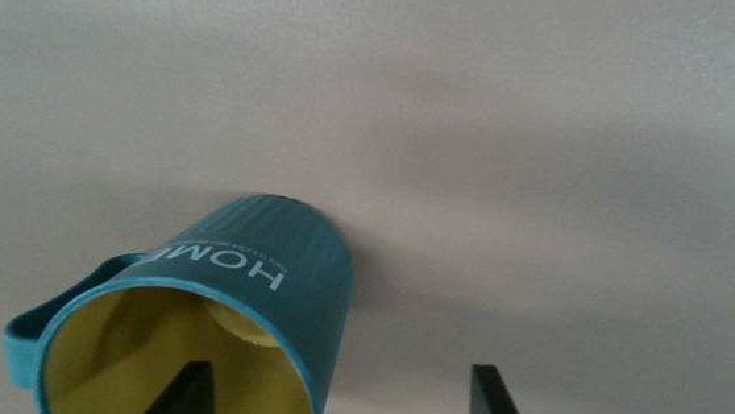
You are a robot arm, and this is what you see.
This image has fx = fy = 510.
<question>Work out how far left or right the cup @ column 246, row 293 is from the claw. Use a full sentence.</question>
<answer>Measured sideways from the fingers, the position of the cup @ column 246, row 293 is 2.5 centimeters to the left.</answer>
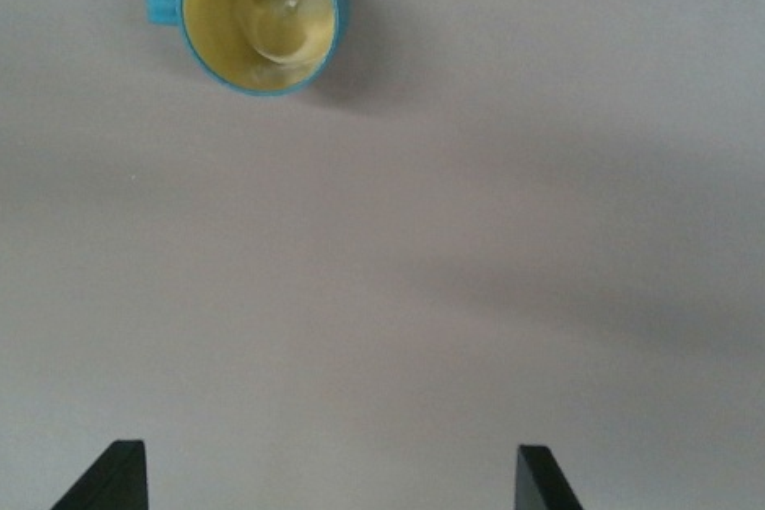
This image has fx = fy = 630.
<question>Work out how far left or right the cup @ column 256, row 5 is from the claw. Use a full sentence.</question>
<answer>Measured sideways from the fingers, the position of the cup @ column 256, row 5 is 6.7 centimeters to the left.</answer>
